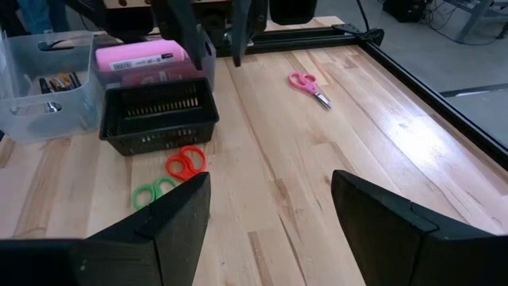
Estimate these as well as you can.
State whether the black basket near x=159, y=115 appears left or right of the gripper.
Left, that's it.
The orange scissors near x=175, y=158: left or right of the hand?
left
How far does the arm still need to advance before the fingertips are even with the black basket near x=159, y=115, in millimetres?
325 mm.
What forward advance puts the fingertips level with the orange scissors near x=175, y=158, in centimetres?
24 cm ahead.
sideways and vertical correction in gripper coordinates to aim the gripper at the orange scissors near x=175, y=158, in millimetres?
It's 120 mm to the left and 97 mm down.
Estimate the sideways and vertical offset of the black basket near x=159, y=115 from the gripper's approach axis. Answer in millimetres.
Aligning the claw with the black basket near x=159, y=115 in the gripper frame takes 167 mm to the left and 58 mm down.
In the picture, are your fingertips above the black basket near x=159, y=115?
No.
